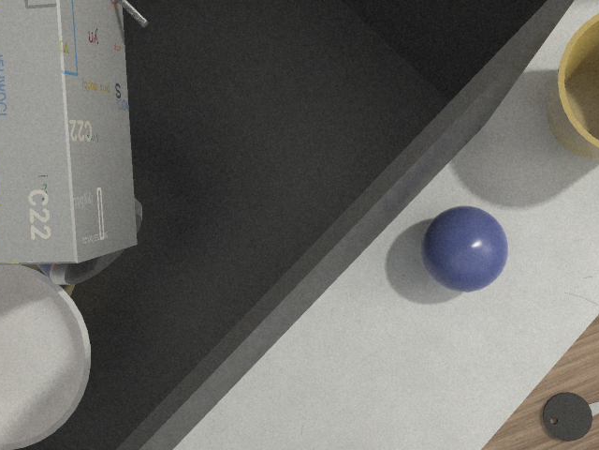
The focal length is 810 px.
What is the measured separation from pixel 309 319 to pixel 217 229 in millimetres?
73

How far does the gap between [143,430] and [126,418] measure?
23.1cm

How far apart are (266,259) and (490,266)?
0.416ft

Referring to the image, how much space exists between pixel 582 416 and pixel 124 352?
0.848ft

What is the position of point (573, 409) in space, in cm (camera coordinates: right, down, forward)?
(15.0, 10.1, 44.1)

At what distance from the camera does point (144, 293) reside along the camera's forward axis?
1.534ft

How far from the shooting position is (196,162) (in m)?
0.469

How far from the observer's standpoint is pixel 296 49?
468 mm

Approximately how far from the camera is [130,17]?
1.570ft

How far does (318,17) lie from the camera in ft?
1.534

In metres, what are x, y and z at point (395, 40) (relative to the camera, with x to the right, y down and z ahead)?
(0.053, -0.101, 0.443)

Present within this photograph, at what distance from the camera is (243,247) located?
464 mm

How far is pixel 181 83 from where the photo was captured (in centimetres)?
47.3

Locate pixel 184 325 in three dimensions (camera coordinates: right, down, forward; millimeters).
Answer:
(-65, 57, 464)

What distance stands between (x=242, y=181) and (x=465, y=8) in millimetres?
188

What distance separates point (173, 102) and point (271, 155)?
65 millimetres

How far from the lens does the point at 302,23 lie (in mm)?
468

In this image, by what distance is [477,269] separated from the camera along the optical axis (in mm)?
411
